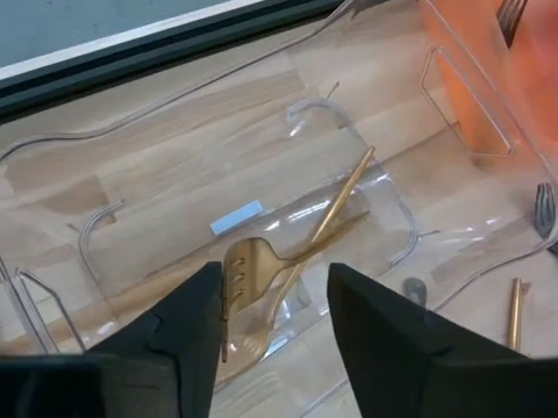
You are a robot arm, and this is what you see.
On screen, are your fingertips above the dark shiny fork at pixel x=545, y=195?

No.

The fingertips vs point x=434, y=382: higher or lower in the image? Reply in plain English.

The fingertips are higher in the image.

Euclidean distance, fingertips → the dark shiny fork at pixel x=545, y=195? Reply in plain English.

About 13.0 inches.

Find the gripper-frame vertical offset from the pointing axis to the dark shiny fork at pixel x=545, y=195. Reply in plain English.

Shift 1.6 inches down.

